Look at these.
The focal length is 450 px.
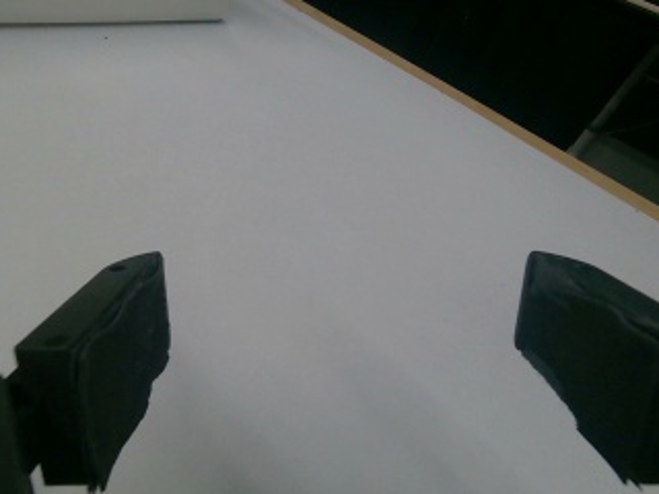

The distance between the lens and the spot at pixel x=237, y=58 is 36.2cm.
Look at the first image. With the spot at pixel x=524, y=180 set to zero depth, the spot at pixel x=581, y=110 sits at 128.1cm.
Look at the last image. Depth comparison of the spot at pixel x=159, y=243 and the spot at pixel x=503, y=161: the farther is the spot at pixel x=503, y=161.
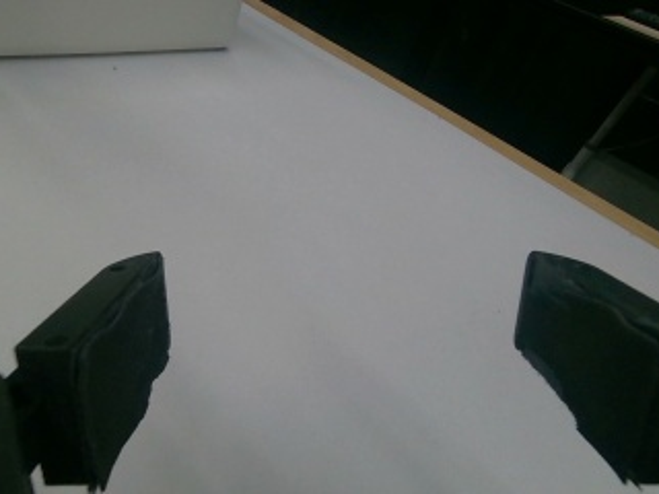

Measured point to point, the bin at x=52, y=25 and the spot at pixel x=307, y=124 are 19.2cm apart.
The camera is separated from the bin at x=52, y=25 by 29.6cm.
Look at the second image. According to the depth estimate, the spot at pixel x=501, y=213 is 34.6cm from the camera.
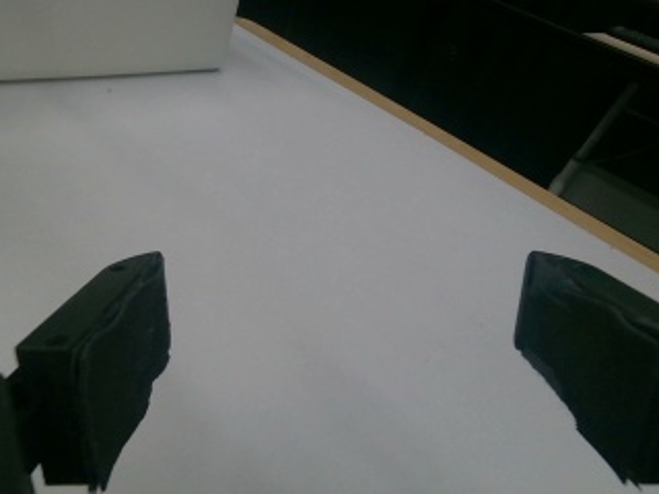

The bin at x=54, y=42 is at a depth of 30.6cm.
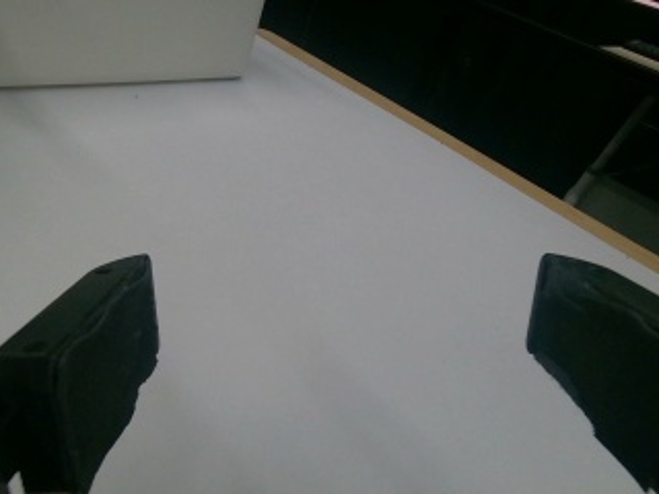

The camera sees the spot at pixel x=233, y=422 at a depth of 17.2cm.
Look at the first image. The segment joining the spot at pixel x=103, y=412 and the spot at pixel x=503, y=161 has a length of 36.5cm.
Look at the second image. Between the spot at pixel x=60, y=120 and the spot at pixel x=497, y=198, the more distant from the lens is the spot at pixel x=497, y=198.
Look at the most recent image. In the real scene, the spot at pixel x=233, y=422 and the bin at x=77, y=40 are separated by 29.8cm, point to point.
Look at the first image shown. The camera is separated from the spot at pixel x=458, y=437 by 17.1cm.
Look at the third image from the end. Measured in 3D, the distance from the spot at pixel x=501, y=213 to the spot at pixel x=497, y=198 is 2.1cm.
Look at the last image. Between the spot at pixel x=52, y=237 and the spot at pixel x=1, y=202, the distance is 3.8cm.
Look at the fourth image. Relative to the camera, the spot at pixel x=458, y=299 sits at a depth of 28.0cm.
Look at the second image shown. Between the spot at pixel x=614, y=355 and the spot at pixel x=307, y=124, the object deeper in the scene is the spot at pixel x=307, y=124.
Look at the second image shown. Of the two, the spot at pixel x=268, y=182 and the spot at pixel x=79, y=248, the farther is the spot at pixel x=268, y=182.
